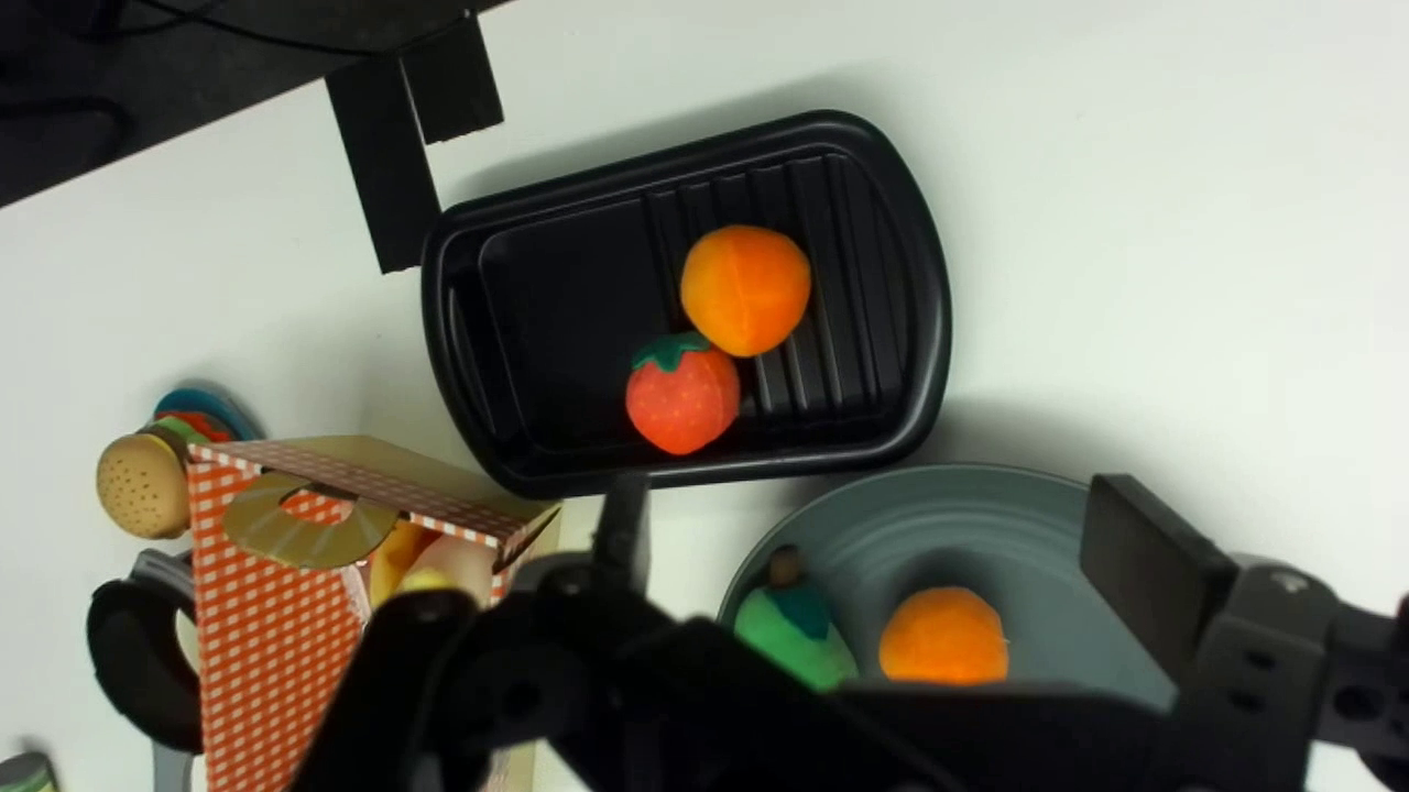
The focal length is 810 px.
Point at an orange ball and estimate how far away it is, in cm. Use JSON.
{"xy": [745, 282], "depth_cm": 32.9}
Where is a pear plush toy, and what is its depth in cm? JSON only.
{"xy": [785, 625], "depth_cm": 35.8}
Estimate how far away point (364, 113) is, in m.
0.418
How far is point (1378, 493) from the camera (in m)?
0.317
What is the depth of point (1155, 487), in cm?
34.3
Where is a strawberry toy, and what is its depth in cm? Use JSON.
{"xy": [683, 386], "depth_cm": 34.6}
